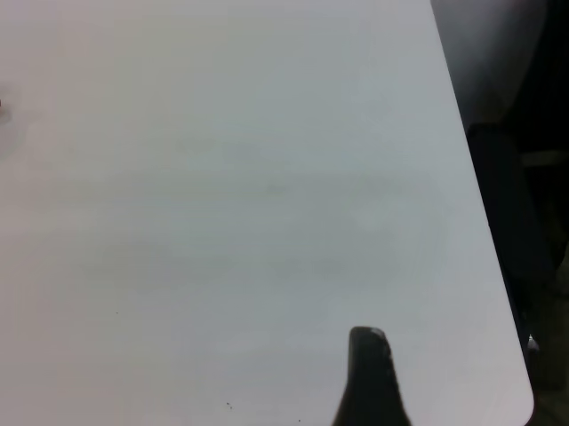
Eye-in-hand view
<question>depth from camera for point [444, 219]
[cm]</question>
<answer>about 53.7 centimetres</answer>
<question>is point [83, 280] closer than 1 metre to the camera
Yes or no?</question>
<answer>yes</answer>
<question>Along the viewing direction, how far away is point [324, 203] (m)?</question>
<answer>about 0.543 metres</answer>
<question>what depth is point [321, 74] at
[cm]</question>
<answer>about 62.9 centimetres</answer>
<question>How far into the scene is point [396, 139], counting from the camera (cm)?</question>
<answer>about 58.5 centimetres</answer>
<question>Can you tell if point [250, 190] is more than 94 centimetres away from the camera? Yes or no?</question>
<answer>no</answer>
